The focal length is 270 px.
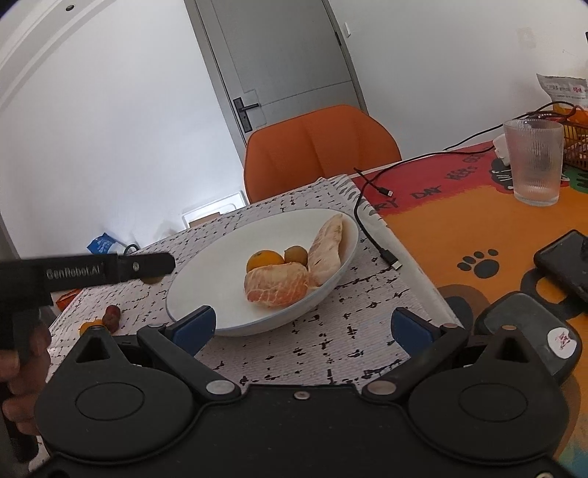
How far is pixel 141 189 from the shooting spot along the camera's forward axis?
171.8 cm

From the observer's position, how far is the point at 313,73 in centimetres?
152.0

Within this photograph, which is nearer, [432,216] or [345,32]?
[432,216]

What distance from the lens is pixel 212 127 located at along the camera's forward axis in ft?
5.26

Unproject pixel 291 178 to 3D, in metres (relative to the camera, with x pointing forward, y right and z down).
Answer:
(0.808, -0.032, -0.193)

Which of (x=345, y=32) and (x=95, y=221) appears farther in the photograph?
(x=95, y=221)

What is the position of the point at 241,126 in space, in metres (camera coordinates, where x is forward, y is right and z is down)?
(1.621, -0.391, -0.744)

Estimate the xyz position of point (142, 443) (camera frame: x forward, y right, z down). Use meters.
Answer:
(0.034, -0.029, 0.037)

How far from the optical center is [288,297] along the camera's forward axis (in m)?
0.22

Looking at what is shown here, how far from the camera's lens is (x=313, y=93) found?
1.57 metres

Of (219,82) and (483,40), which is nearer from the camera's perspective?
(483,40)

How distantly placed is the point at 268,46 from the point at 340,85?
540 millimetres

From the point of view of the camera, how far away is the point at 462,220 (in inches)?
11.24

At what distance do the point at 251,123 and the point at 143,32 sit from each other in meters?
1.11

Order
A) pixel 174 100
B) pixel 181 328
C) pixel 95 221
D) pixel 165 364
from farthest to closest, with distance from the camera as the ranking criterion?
pixel 95 221, pixel 174 100, pixel 181 328, pixel 165 364

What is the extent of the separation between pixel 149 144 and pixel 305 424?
2.00 meters

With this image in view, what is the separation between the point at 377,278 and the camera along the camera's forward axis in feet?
0.79

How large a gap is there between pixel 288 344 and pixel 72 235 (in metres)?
2.52

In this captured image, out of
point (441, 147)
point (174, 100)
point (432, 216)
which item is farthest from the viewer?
point (174, 100)

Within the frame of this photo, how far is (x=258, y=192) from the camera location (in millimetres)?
758

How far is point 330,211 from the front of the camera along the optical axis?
0.31m

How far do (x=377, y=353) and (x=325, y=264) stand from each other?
0.09 m

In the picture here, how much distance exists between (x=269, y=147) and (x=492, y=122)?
68.8 centimetres
